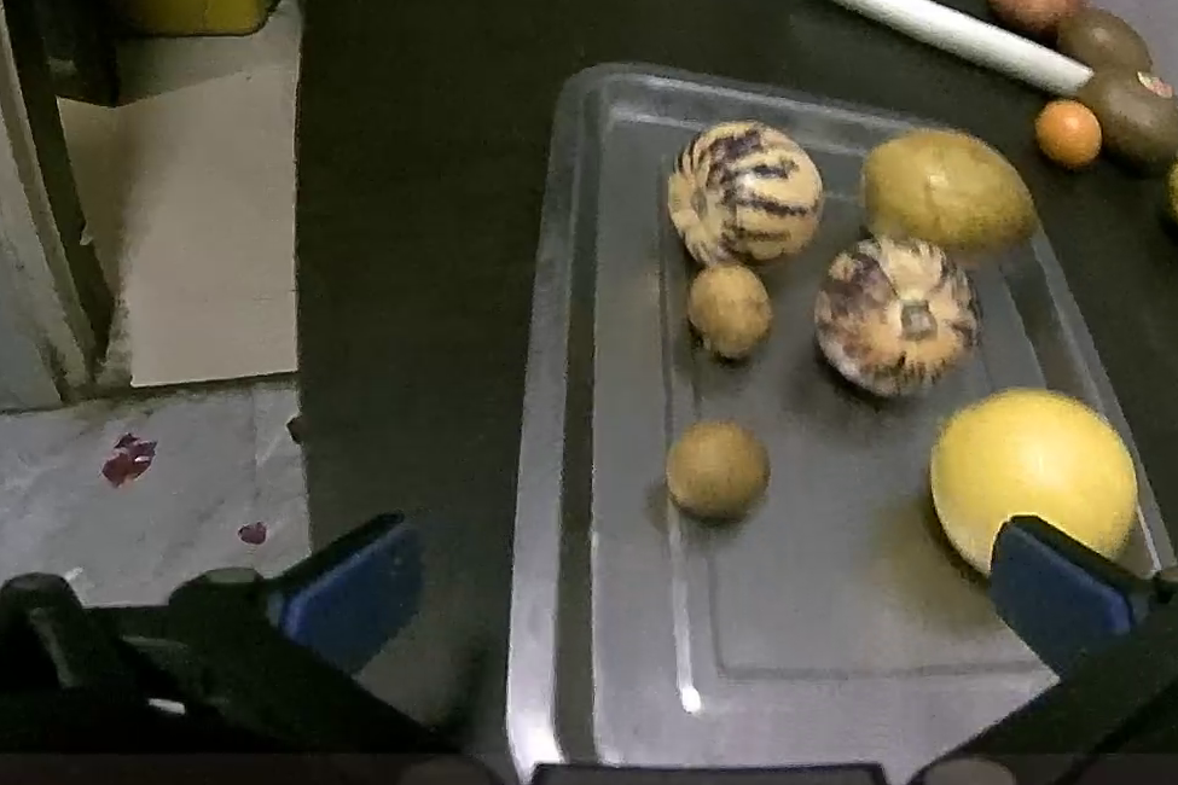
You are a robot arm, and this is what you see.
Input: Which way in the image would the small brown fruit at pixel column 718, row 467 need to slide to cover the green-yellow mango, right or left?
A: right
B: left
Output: A: right
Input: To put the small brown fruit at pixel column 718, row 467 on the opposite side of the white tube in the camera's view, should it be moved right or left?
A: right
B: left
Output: A: right
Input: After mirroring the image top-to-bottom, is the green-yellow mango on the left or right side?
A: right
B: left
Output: A: right
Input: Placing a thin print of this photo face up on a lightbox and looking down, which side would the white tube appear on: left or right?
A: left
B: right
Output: B: right
